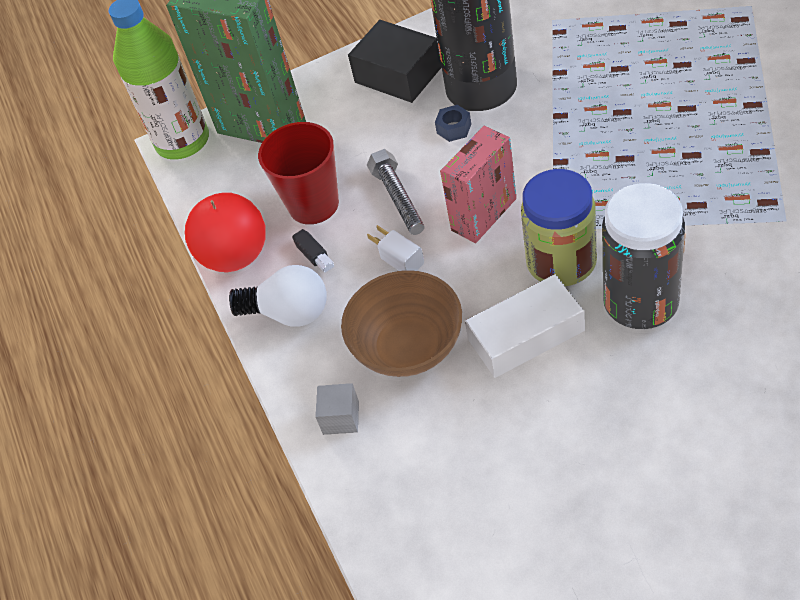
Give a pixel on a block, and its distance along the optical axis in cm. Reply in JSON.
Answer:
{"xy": [337, 409], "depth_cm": 94.5}

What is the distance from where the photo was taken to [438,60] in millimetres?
1203

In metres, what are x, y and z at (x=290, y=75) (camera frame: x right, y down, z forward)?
(-0.111, -0.227, 1.141)

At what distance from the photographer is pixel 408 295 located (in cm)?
102.0

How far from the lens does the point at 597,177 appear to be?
3.578ft

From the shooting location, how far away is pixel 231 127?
1188 mm

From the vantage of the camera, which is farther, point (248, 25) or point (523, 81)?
point (523, 81)

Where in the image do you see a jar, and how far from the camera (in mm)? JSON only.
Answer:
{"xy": [559, 226], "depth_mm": 950}

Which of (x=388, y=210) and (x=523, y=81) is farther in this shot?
(x=523, y=81)

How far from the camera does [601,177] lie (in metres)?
1.090

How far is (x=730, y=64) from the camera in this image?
1.152 m

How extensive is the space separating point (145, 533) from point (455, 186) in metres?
1.011

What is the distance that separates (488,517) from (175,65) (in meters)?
0.546

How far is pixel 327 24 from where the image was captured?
2448 millimetres

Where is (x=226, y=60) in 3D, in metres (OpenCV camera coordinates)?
(-0.169, -0.233, 1.101)

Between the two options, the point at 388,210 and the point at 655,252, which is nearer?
the point at 655,252

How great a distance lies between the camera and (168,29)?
252.2cm

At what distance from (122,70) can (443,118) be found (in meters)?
0.322

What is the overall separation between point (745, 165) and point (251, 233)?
1.545 ft
